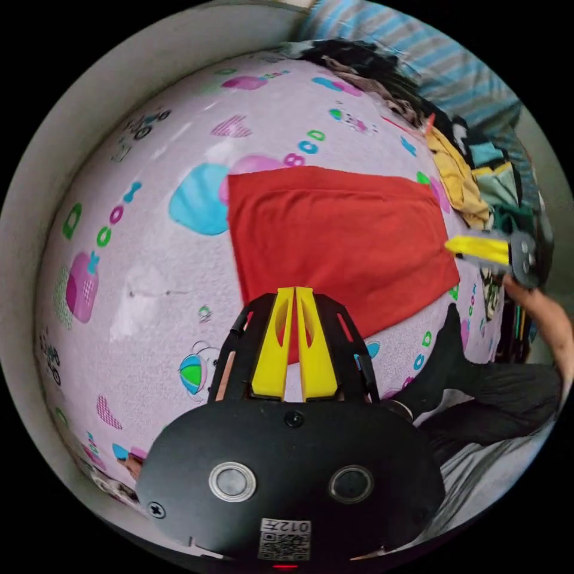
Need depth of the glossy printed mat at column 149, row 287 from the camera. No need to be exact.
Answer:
20 centimetres
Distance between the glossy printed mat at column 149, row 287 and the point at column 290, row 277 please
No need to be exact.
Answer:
21 centimetres
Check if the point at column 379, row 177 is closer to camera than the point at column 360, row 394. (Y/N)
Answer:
N
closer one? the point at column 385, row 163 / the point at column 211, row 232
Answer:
the point at column 211, row 232
